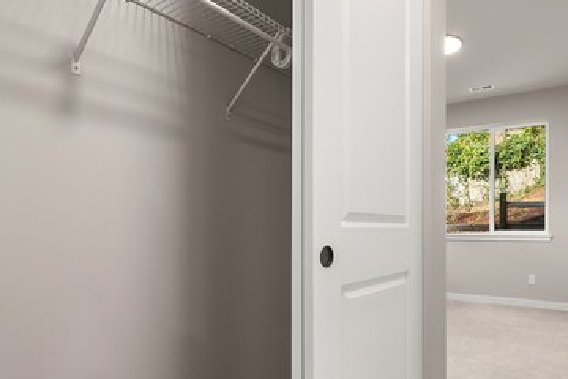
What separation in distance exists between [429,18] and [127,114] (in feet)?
4.00

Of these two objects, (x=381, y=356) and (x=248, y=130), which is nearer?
(x=381, y=356)

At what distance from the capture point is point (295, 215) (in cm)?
112

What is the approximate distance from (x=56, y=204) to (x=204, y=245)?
1.70ft

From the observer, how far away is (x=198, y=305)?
165cm

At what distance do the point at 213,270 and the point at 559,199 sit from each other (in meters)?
4.78

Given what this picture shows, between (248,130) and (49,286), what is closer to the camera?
(49,286)

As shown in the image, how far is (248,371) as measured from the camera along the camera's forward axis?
1803 mm

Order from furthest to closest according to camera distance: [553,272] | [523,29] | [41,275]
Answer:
[553,272] > [523,29] > [41,275]

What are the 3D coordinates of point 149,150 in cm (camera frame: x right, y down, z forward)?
(-42, -11, 157)

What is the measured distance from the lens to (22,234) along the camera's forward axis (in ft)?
4.14

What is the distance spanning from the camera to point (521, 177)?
5263 mm

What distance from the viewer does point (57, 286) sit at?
1304 millimetres

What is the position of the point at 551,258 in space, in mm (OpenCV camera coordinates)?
(3259, 822, 4792)

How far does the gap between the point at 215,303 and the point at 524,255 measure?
4658mm

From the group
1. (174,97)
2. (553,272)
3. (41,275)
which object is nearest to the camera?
(41,275)

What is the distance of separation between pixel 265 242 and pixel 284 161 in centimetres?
39

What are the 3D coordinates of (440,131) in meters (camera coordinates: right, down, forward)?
(0.70, -0.25, 1.88)

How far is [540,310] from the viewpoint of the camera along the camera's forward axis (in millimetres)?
4636

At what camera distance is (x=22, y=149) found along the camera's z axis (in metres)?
1.28

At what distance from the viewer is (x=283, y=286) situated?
2017 millimetres

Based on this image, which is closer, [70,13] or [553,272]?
[70,13]

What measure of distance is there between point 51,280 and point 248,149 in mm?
885
